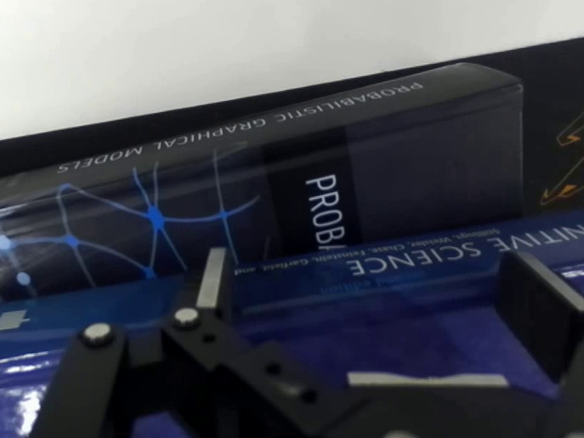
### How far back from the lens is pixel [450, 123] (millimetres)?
It's roughly 177 mm from the lens.

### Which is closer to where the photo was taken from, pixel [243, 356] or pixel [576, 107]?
Pixel [243, 356] is the nearer one.

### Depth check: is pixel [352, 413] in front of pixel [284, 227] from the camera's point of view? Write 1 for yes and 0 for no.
1

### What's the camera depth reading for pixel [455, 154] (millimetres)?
Looks like 181 mm.

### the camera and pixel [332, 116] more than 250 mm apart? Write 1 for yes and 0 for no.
0

